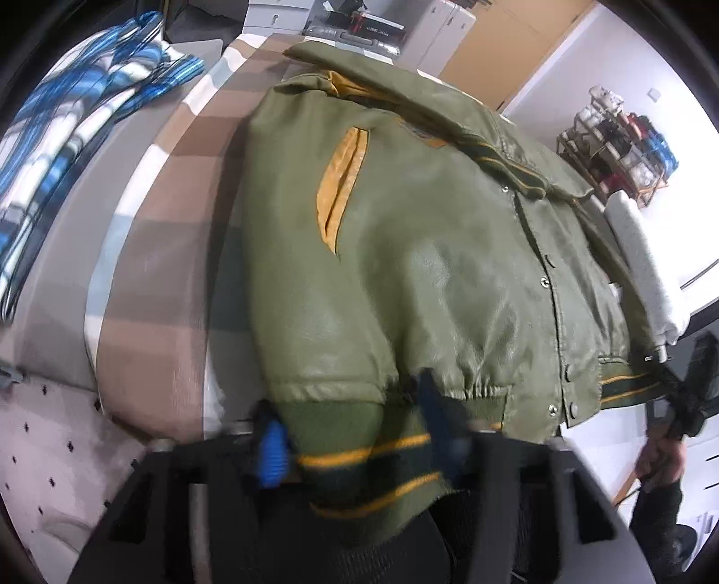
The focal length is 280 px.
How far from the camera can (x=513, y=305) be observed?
166mm

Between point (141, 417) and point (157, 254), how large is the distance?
8.3 cm

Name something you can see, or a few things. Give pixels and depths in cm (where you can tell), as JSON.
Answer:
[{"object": "yellow pocket slit", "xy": [341, 189], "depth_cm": 15.2}, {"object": "folded blue plaid cloth", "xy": [59, 148]}]

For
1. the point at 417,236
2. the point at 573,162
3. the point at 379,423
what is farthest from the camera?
the point at 573,162

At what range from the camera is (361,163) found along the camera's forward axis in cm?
16.8

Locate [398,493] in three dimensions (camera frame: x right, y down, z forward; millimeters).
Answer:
(13, 63, 78)

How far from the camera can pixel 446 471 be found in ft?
0.23

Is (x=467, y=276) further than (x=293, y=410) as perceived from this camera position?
Yes

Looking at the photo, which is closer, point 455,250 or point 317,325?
point 317,325

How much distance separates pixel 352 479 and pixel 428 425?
0.03 metres

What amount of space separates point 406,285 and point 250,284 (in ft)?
0.24

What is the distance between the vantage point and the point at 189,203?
0.14m

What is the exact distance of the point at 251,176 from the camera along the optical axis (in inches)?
4.91

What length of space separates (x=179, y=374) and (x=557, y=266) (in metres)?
0.32

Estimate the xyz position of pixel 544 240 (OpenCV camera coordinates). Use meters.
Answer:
(0.192, -0.069, 0.238)

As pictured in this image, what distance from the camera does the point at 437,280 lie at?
0.15m

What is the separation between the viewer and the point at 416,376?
11.6 cm

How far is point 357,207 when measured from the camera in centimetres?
15.3
